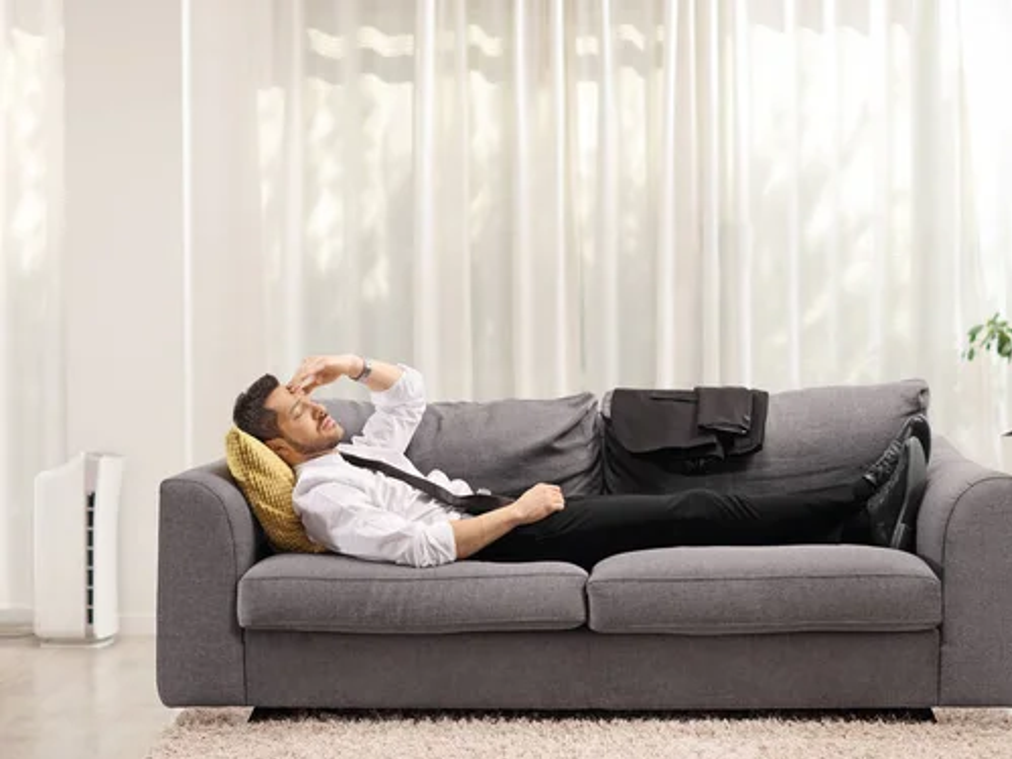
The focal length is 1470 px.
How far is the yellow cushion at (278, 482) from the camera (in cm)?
386.9
